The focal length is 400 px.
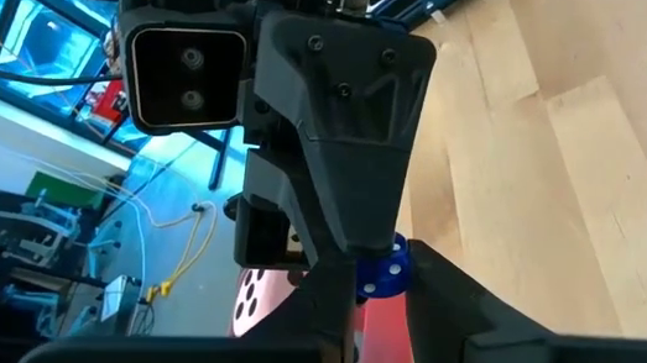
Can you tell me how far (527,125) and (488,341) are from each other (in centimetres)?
32.4

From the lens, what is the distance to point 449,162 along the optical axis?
37.7 centimetres

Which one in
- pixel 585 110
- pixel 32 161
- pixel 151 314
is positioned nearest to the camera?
pixel 585 110

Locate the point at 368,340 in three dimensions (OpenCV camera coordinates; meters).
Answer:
(0.037, 0.130, 0.324)

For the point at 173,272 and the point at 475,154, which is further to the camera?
the point at 173,272

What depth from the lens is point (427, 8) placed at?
0.477 metres

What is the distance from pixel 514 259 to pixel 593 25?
8.30 inches

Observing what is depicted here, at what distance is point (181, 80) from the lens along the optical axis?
6.87 inches

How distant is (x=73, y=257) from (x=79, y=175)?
2.671 feet

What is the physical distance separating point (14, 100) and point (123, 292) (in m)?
2.108

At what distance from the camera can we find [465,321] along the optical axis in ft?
0.205

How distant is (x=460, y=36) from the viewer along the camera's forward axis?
0.439 metres

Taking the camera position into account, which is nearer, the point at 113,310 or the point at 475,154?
the point at 475,154

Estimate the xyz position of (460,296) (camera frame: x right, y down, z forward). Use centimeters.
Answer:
(2.5, 2.1, 7.1)

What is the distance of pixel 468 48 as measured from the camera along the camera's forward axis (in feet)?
1.389

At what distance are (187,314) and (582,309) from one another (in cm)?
220.0

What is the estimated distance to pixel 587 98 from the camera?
0.308 meters

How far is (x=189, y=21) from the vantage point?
160mm

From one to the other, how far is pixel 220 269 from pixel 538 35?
1966mm

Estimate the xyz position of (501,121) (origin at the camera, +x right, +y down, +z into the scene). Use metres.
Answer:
(0.159, -0.054, 0.354)

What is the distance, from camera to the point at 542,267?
279 millimetres

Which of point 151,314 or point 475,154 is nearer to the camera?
point 475,154

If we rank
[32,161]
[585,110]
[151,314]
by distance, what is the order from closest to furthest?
[585,110]
[151,314]
[32,161]
